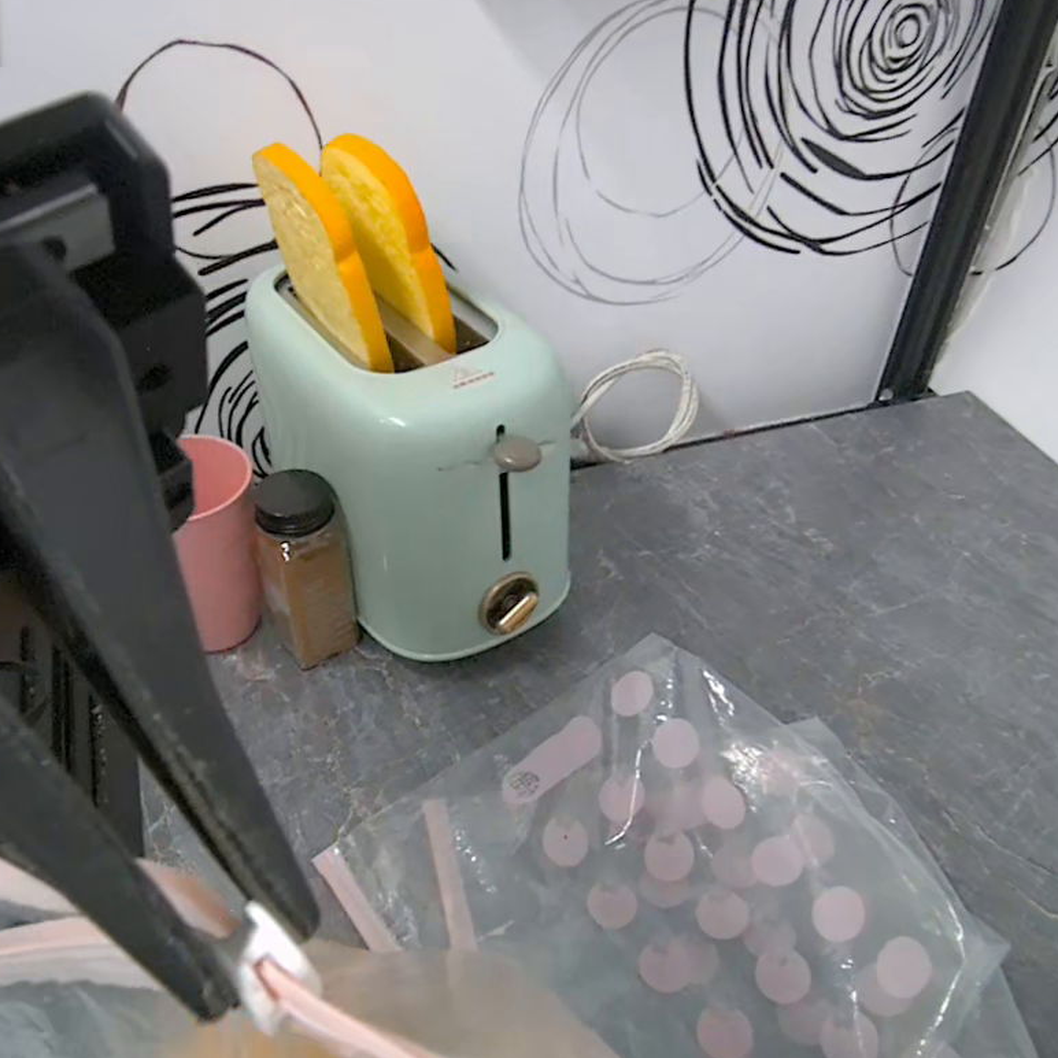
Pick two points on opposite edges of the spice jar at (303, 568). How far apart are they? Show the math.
Real size: about 10.6 cm
Opposite edges: (289, 471), (318, 661)
Size in the image = sqrt((318 - 289)^2 + (661 - 471)^2) = 192 px
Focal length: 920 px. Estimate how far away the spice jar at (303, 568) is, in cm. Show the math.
Distance = focal length * real size / size in the image = 920 * 10.6 / 192 = 50.8 cm
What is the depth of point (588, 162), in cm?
62.8
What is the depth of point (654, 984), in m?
0.430
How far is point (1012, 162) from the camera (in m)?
0.714
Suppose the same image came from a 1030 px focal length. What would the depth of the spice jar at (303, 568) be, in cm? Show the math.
Distance = focal length * real size / size in the image = 1030 * 10.6 / 192 = 56.9 cm
